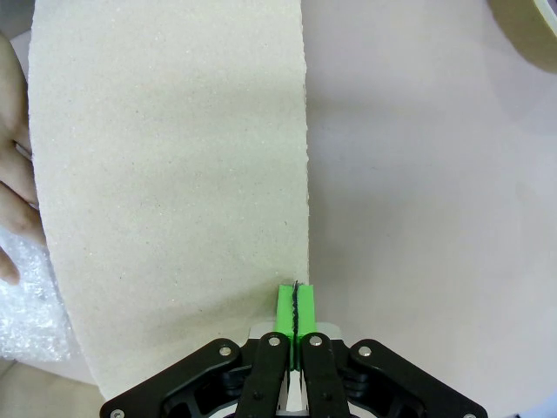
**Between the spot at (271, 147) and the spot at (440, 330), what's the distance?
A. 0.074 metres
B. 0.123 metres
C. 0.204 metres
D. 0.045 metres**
C

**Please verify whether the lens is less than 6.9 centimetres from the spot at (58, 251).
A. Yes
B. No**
B

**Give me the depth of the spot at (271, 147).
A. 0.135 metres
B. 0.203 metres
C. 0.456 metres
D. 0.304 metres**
A

